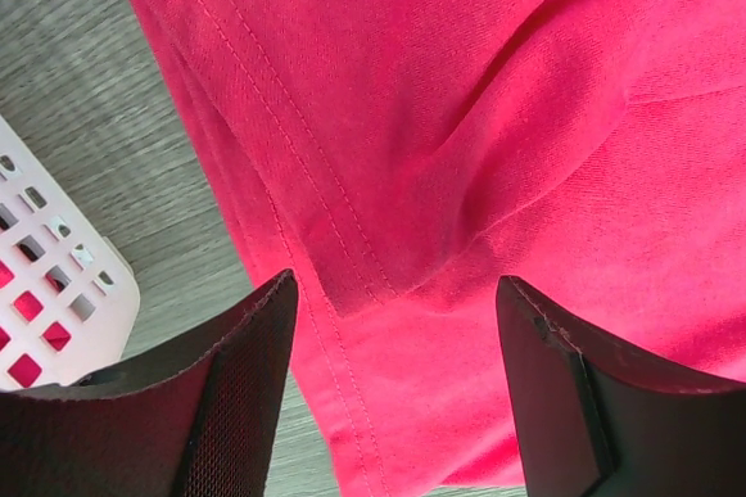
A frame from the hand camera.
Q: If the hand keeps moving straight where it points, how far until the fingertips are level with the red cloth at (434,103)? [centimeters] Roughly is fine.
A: About 2 cm
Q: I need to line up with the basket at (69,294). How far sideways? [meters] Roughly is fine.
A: 0.09 m to the left
